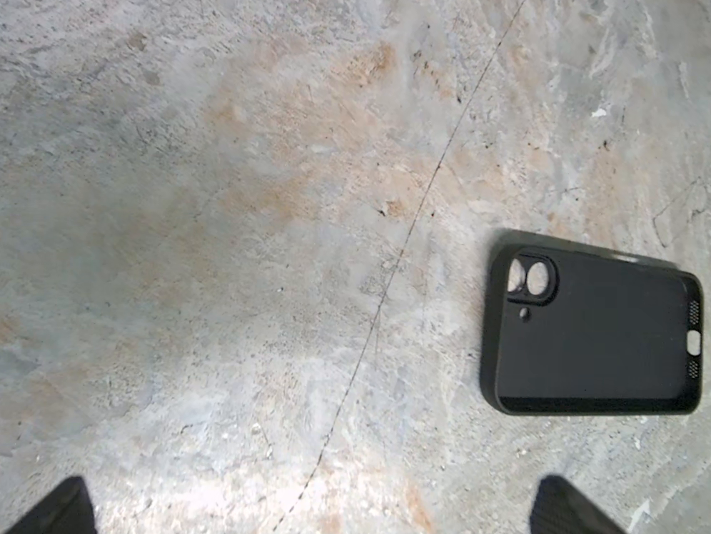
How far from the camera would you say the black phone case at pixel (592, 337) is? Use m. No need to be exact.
roughly 0.27 m
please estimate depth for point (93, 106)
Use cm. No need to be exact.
roughly 16 cm
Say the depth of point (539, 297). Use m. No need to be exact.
roughly 0.25 m
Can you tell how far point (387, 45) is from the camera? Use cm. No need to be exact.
roughly 21 cm
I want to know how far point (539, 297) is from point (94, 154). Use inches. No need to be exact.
roughly 8 in
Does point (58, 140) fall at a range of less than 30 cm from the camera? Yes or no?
yes
